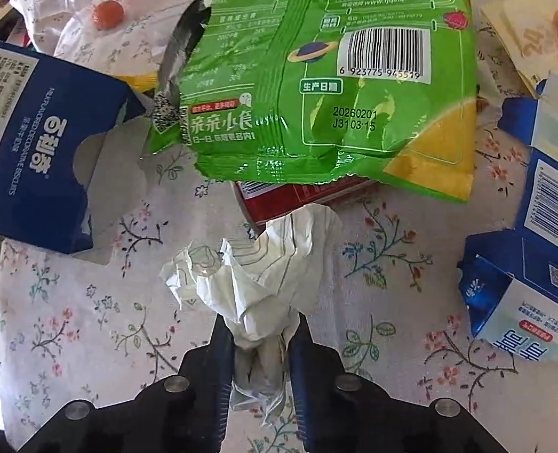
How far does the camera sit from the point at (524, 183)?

15.0 centimeters or so.

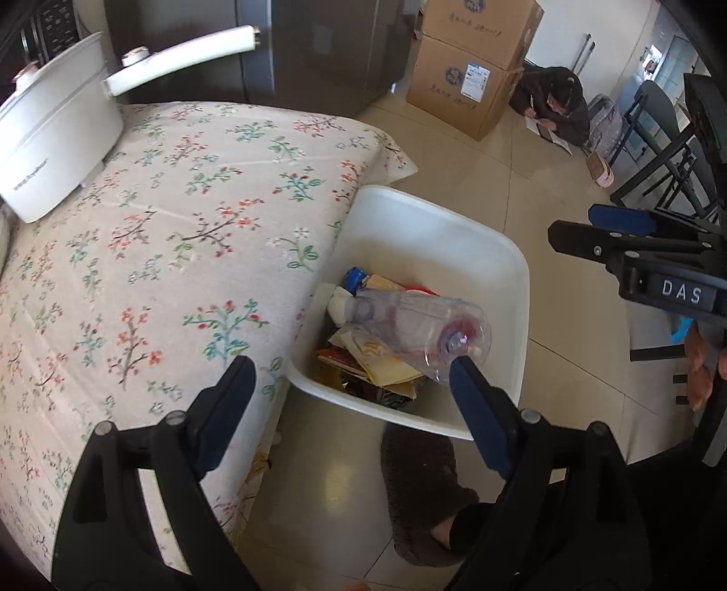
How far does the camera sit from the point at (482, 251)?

30.9 centimeters or so.

